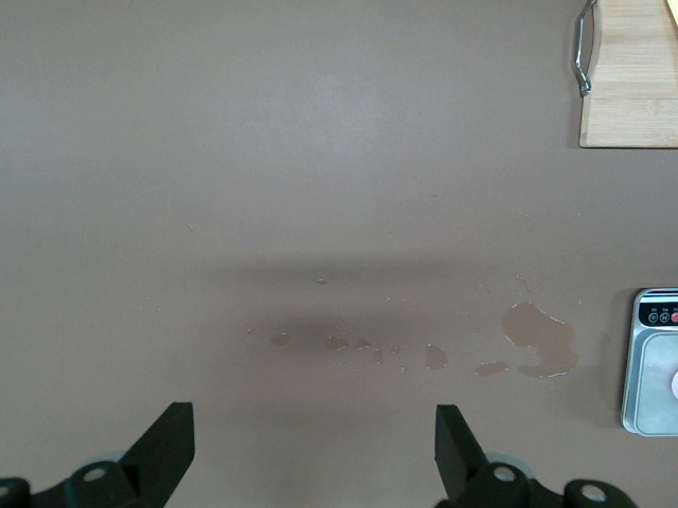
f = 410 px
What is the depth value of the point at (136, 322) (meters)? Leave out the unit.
0.54

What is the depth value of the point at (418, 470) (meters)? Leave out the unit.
0.59

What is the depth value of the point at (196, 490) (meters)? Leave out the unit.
0.59

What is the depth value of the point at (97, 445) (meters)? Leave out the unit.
0.58

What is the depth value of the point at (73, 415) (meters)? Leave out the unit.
0.57

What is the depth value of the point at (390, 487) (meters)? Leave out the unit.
0.59

